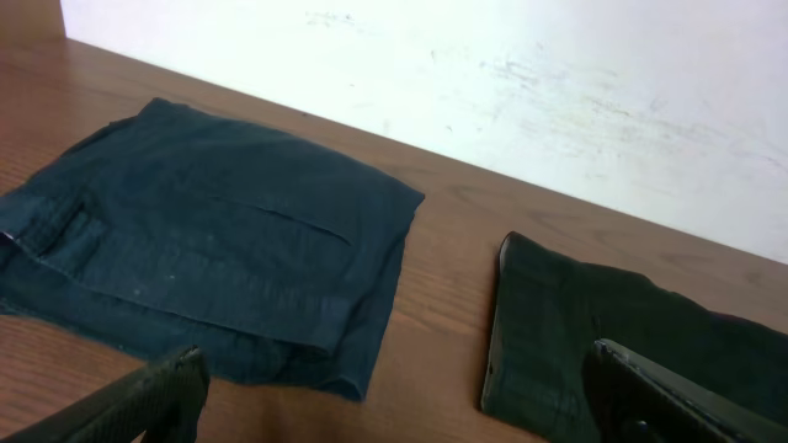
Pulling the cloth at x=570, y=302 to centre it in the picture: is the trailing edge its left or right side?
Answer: right
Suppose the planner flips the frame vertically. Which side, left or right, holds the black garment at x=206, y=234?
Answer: left
